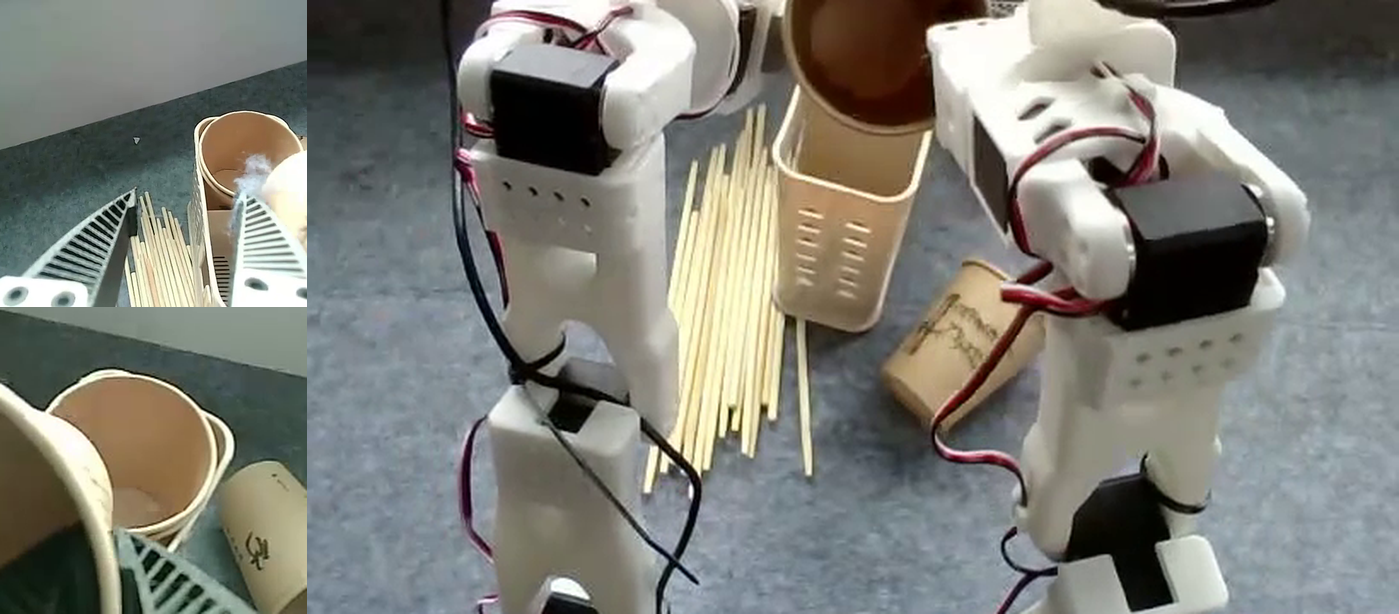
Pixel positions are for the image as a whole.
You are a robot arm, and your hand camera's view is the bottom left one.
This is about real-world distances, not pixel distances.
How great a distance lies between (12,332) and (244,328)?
206 millimetres

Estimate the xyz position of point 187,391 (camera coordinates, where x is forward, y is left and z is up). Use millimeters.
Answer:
(526, -27, 55)

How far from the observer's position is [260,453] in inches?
19.27

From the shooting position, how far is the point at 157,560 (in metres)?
0.119

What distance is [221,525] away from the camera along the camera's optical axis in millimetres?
443

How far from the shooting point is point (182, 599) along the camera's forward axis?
107 millimetres

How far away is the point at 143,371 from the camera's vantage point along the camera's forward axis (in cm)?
53.3

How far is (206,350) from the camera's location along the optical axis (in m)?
0.503

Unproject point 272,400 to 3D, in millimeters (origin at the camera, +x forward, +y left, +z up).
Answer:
(519, -94, 48)

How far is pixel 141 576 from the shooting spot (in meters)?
0.113

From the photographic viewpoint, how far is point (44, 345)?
552 mm

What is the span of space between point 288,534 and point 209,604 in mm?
279

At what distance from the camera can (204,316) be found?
0.475 metres

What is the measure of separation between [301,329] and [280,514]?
0.150m

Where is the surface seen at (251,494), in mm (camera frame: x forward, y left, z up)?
(409, -61, -21)
